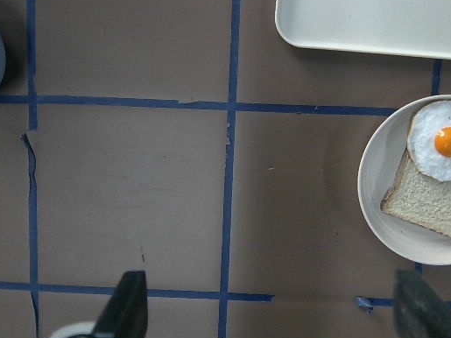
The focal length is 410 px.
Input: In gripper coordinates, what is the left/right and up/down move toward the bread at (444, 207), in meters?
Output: The gripper should go 0.230 m to the right and 0.063 m down.
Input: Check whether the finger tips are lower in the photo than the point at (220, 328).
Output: No.
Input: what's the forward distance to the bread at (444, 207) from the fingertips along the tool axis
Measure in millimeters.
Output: Roughly 312 mm ahead of the tips.
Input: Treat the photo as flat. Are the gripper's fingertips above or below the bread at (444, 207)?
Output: In the photo, the gripper's fingertips are below the bread at (444, 207).
